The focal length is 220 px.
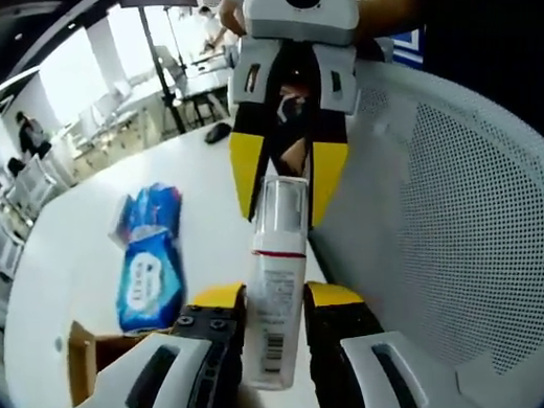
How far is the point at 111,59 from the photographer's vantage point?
2.961m

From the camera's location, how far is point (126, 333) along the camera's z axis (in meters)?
0.250

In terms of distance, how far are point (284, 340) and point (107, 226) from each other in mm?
577

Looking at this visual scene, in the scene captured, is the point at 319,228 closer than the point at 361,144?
No

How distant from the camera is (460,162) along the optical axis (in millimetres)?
131

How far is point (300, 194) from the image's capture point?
0.118 m

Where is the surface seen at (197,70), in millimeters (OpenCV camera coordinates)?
(-655, -1130, 1573)

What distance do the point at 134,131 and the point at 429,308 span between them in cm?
406.1

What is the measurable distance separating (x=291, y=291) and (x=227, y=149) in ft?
1.746

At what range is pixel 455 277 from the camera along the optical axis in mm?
138

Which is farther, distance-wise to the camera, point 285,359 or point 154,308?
point 154,308

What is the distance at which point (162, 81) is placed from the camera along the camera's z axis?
2.545 feet

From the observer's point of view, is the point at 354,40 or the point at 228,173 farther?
the point at 228,173

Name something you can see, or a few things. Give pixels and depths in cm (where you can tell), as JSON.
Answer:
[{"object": "mesh chair", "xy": [468, 250]}, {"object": "white table", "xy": [91, 250], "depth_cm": 41.6}, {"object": "bottle", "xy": [274, 292], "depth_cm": 10.1}]

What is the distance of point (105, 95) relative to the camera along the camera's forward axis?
2.733 m

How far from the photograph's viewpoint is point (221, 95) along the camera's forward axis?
1908 mm

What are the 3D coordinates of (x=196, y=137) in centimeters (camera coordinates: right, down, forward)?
(-25.2, -21.6, 67.8)

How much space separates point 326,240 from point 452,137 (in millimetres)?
238
